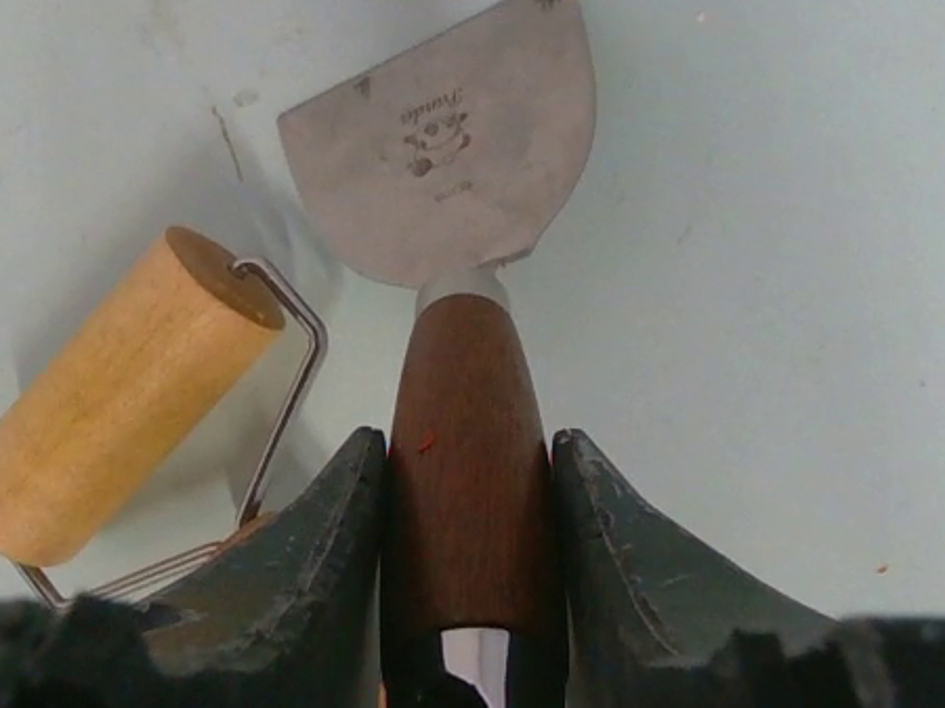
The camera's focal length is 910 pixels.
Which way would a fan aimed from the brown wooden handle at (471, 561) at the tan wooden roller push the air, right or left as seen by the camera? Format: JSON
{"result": "left"}

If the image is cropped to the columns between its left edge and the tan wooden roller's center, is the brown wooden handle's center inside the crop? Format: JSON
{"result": "no"}

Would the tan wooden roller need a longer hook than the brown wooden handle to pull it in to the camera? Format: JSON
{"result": "yes"}

